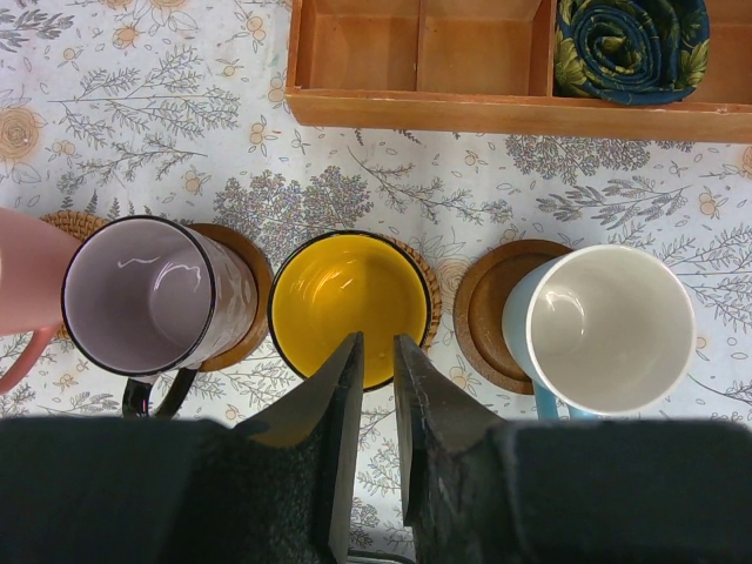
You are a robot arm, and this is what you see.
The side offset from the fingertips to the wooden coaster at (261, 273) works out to 3.4 inches to the left.
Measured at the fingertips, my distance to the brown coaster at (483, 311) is 7.5 inches.
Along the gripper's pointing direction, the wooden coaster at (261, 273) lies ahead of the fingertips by 5.6 inches.
